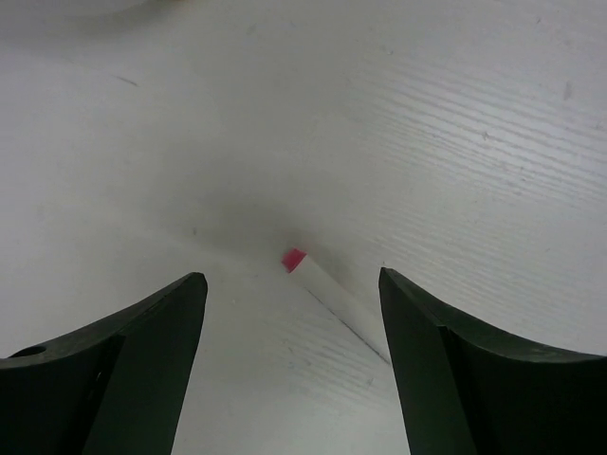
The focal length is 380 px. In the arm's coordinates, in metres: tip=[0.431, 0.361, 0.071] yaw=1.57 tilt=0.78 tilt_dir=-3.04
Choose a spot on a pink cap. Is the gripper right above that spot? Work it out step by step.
Pink cap: pixel (291, 260)
Where the gripper would land: (304, 260)
Gap right in the image: about -0.007 m
Gap up in the image: about 0.000 m
Image right, in the arm's axes = (cos(yaw), sin(yaw)) = (cos(1.57), sin(1.57)) = (0.001, 1.000)
Image up, in the arm's axes = (-sin(yaw), cos(yaw)) = (-1.000, 0.001)
Move = gap right * image right + gap up * image up = -0.007 * (0.001, 1.000) + 0.000 * (-1.000, 0.001) = (0.000, -0.007) m
New position = tip + move = (0.431, 0.361) + (0.000, -0.007) = (0.431, 0.354) m
Length of the move = sqrt(0.000^2 + (-0.007)^2) = 0.007 m
Lined up (within 0.02 m)? 0.007 < 0.02, so yes
